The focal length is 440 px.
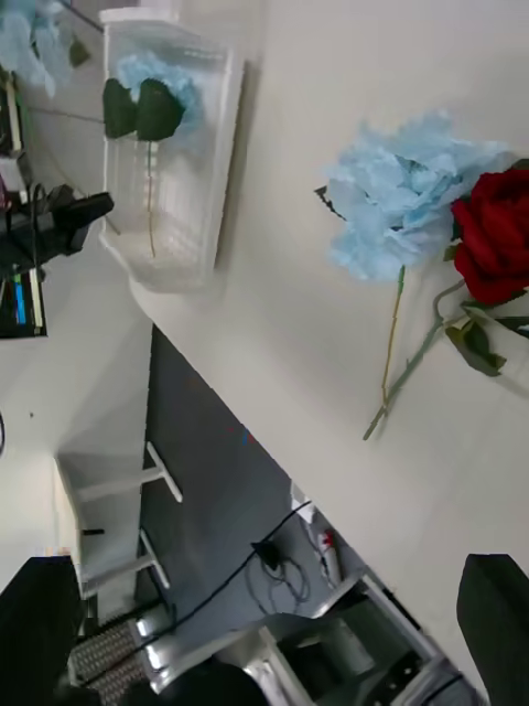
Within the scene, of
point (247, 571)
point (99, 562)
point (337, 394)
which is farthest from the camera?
point (99, 562)

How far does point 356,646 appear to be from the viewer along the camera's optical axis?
0.66m

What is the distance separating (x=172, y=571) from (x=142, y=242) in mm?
3390

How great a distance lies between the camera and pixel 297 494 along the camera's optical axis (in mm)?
1907

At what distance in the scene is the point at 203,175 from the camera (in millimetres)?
705

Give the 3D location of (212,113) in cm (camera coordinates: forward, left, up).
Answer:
(65.5, 7.1, 36.8)

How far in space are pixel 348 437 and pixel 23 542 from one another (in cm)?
349.0

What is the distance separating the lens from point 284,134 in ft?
1.77

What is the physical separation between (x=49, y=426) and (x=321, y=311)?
2786mm

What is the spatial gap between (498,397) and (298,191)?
332 millimetres

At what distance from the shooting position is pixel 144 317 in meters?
2.93

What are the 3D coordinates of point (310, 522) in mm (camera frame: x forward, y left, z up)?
(1839, -219, -714)

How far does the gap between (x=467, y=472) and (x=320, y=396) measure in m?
0.20

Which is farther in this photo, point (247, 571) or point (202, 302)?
point (247, 571)

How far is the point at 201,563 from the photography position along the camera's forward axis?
2998 millimetres

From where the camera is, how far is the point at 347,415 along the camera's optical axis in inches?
20.78

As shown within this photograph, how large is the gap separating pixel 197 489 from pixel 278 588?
2.892 ft

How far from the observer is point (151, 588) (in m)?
3.94

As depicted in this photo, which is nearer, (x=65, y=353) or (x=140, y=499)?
(x=65, y=353)

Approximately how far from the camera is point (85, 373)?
111.58 inches

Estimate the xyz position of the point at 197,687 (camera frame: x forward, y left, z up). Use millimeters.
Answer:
(510, 73, -397)

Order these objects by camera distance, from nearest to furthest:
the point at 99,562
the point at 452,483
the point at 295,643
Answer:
1. the point at 452,483
2. the point at 295,643
3. the point at 99,562

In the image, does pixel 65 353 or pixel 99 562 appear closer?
pixel 65 353
